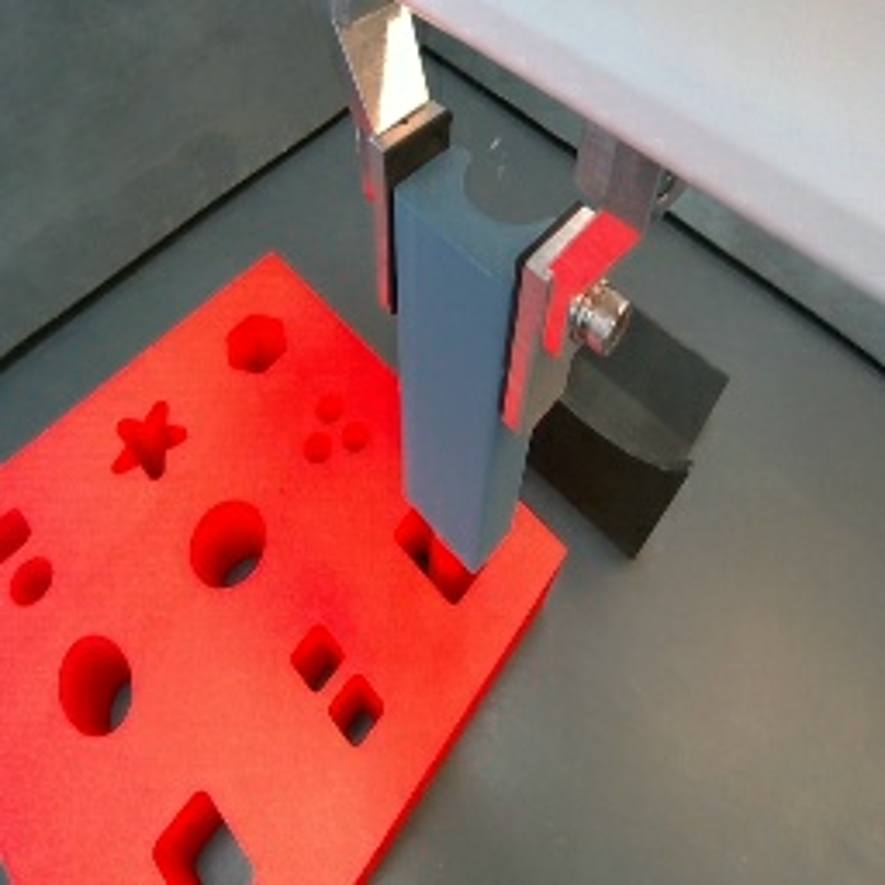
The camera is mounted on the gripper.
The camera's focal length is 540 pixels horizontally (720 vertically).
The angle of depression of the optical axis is 55 degrees.
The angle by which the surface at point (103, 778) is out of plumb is 90 degrees.
